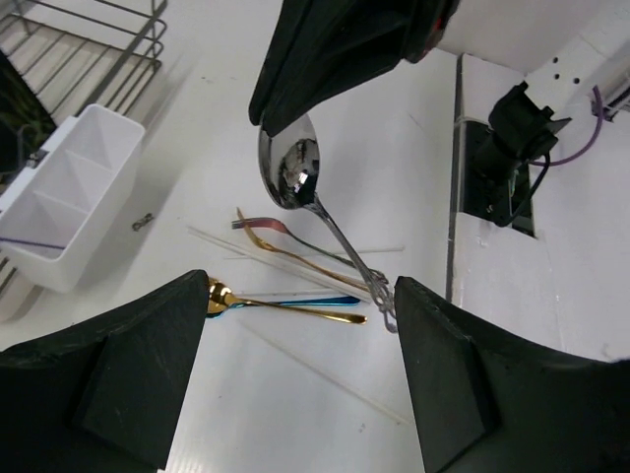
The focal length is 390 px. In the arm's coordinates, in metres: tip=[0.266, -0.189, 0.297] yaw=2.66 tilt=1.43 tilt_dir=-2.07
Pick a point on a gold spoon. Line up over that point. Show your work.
Gold spoon: at (222, 295)
Spot straight below the gripper: (259, 399)
Gap right in the picture ~ -0.051 m
Gap up in the picture ~ 0.106 m
Picture right, in the arm's axes = (cos(yaw), sin(yaw)) = (cos(2.66), sin(2.66)) = (-0.886, 0.463)
Picture up, in the arm's axes = (-sin(yaw), cos(yaw)) = (-0.463, -0.886)
Move = gap right * picture right + gap up * picture up = -0.051 * (-0.886, 0.463) + 0.106 * (-0.463, -0.886) = (-0.004, -0.118) m
Goal = tip + move = (0.266, -0.189) + (-0.004, -0.118) = (0.262, -0.307) m
Length of the move = sqrt((-0.004)**2 + (-0.118)**2) = 0.118 m
Already lined up (within 0.02 m)? 0.118 >= 0.02, so no
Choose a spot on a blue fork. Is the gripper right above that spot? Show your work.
Blue fork: at (325, 302)
Spot straight below the gripper: (259, 399)
Gap right in the picture ~ 0.067 m
Gap up in the picture ~ 0.109 m
Picture right, in the arm's axes = (cos(yaw), sin(yaw)) = (cos(2.66), sin(2.66)) = (-0.886, 0.463)
Picture up, in the arm's axes = (-sin(yaw), cos(yaw)) = (-0.463, -0.886)
Move = gap right * picture right + gap up * picture up = 0.067 * (-0.886, 0.463) + 0.109 * (-0.463, -0.886) = (-0.110, -0.066) m
Goal = tip + move = (0.266, -0.189) + (-0.110, -0.066) = (0.156, -0.255) m
Length of the move = sqrt((-0.110)**2 + (-0.066)**2) = 0.128 m
Lined up (within 0.02 m)? 0.128 >= 0.02, so no
